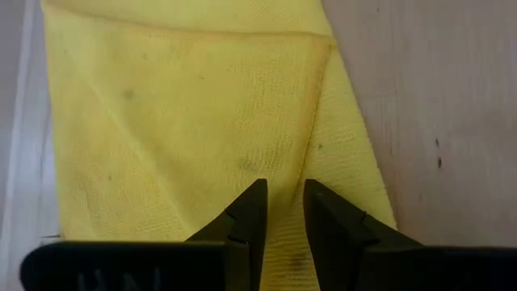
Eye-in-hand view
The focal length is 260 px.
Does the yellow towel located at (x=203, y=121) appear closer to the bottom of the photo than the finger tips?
no
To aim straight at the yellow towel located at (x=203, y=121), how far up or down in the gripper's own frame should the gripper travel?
2.2 cm up
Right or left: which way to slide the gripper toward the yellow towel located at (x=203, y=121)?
left
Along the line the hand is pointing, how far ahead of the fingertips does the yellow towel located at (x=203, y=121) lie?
3.3 cm
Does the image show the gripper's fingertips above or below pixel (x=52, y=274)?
above
